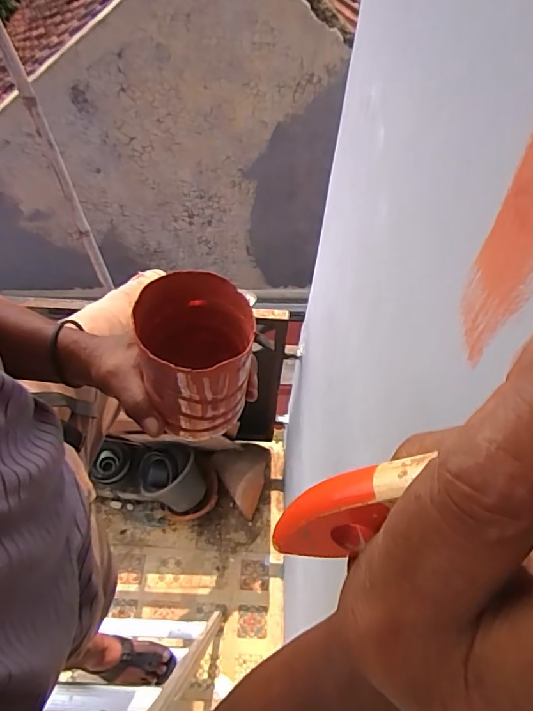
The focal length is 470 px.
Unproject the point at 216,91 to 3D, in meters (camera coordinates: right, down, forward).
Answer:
(-0.233, -1.244, 2.205)

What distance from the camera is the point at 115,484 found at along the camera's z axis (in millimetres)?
1913

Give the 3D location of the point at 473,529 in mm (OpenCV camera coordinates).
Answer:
(40, 34, 90)

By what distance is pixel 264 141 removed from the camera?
7.865ft

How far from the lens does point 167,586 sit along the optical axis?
72.15 inches

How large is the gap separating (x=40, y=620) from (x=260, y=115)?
7.799ft

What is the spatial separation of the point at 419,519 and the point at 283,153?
101.43 inches

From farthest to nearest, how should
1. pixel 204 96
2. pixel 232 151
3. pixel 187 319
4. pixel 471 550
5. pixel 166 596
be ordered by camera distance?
pixel 232 151, pixel 204 96, pixel 166 596, pixel 187 319, pixel 471 550

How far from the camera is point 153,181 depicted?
8.528ft

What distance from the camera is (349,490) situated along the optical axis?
4.94 inches

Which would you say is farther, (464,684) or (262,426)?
(262,426)

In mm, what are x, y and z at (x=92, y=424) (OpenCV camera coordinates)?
(-254, 100, 683)

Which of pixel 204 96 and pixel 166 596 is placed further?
pixel 204 96

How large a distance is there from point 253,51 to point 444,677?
243.8 cm

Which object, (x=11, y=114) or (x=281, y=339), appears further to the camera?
(x=11, y=114)

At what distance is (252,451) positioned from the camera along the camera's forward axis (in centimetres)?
205.4

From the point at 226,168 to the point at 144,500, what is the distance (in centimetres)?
174.4

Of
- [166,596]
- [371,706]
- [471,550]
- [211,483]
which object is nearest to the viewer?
[471,550]

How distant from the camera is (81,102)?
2268mm

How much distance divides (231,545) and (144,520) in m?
0.378

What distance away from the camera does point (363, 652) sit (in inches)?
4.23

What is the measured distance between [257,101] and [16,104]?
1171mm

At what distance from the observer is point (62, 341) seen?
0.438 meters
